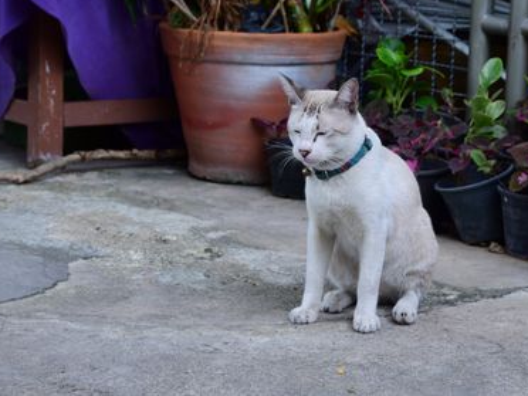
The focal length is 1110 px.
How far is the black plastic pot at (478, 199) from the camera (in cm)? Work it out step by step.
Endpoints: (470, 168), (470, 244)
True span ≈ 24.4 cm
Span in the image = 244 − 168 = 76 px
Distance from the camera = focal length × true span ÷ span in the image = 1110 × 24.4 ÷ 76 = 356.4 cm
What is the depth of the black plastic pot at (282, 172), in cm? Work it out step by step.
Endpoints: (282, 137), (289, 198)
True span ≈ 22.9 cm
Span in the image = √((289 − 282)² + (198 − 137)²) = 61 px
Distance from the camera = focal length × true span ÷ span in the image = 1110 × 22.9 ÷ 61 = 416.7 cm
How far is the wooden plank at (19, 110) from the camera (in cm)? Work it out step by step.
Endpoints: (17, 99), (17, 123)
True span ≈ 9.9 cm
Span in the image = 123 − 99 = 24 px
Distance from the camera = focal length × true span ÷ span in the image = 1110 × 9.9 ÷ 24 = 457.9 cm
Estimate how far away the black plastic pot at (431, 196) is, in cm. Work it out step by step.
Endpoints: (433, 159), (437, 233)
True span ≈ 24.8 cm
Span in the image = √((437 − 433)² + (233 − 159)²) = 74 px
Distance from the camera = focal length × true span ÷ span in the image = 1110 × 24.8 ÷ 74 = 372.0 cm
